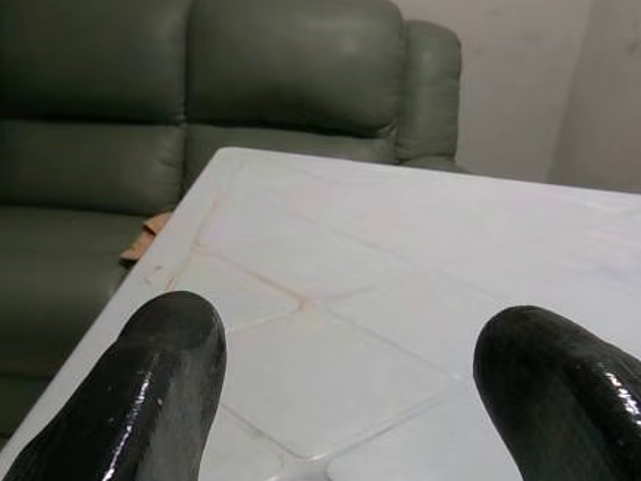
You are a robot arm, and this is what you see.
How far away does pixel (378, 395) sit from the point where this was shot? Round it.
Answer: Maybe 31 centimetres.
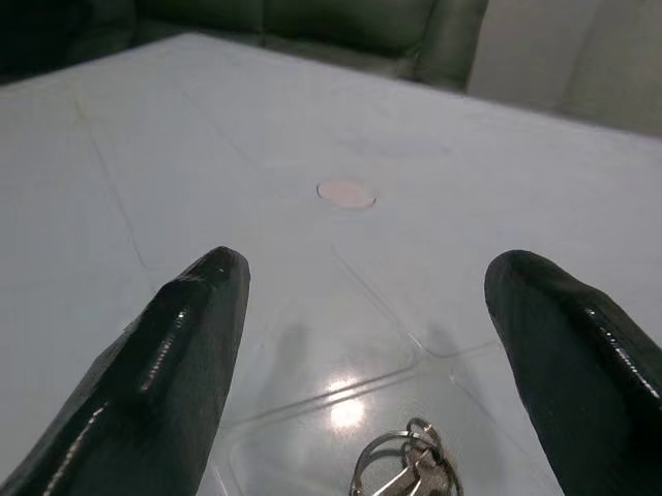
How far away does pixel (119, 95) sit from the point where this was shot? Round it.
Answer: Maybe 44 centimetres.
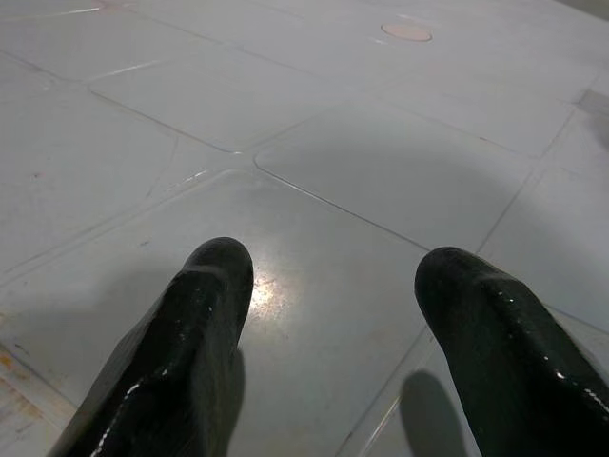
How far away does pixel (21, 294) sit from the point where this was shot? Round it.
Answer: Maybe 11 centimetres.
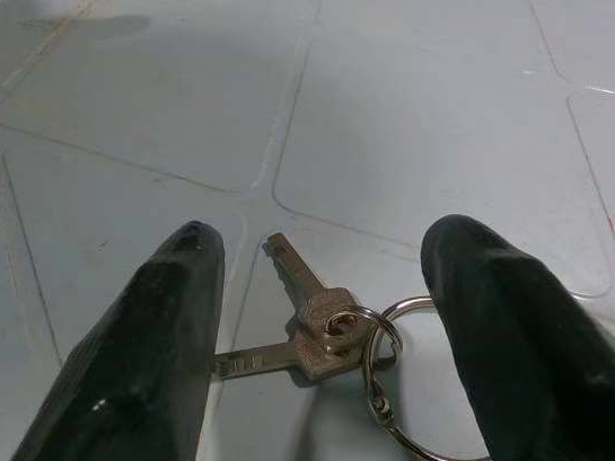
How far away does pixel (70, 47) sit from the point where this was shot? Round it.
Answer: Maybe 17 centimetres.
